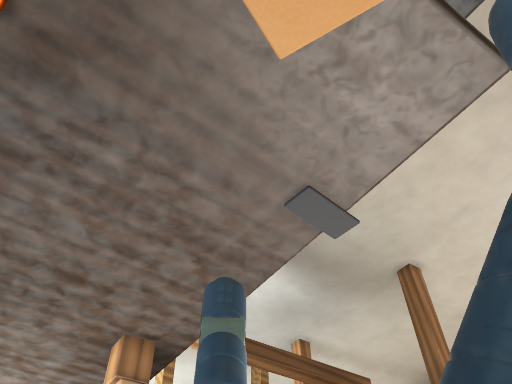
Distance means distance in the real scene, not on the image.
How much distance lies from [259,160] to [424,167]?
116.6 centimetres

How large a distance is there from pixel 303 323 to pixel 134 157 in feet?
6.37

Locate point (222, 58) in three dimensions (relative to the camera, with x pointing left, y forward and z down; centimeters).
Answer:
(4.3, 56.5, -17.0)

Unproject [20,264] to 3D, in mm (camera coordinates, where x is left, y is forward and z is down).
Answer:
(448, 844, 138)

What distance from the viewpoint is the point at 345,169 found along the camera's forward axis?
69.4 centimetres

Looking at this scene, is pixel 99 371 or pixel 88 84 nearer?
pixel 88 84

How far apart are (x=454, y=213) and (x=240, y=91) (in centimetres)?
151.2

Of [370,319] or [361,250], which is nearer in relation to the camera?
[361,250]

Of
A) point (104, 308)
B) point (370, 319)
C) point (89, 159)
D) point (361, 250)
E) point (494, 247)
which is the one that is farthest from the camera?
point (370, 319)

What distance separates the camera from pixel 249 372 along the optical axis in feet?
9.15

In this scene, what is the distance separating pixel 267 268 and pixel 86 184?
36.8cm

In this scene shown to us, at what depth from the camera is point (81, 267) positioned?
853mm

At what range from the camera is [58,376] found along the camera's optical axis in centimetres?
116.4

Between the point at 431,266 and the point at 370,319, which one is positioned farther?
the point at 370,319

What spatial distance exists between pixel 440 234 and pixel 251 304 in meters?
0.97

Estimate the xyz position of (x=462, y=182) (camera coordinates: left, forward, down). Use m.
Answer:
(-0.799, 1.717, -0.037)

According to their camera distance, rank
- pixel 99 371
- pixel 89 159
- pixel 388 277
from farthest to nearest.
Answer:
pixel 388 277 > pixel 99 371 > pixel 89 159

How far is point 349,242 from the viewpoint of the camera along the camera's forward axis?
1950 mm

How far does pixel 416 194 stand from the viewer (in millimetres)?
1757

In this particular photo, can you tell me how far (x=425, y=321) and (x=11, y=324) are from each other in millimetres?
1533

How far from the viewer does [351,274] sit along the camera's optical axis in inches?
83.02

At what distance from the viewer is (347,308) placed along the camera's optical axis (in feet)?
7.57

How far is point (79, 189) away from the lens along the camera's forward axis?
2.345 feet
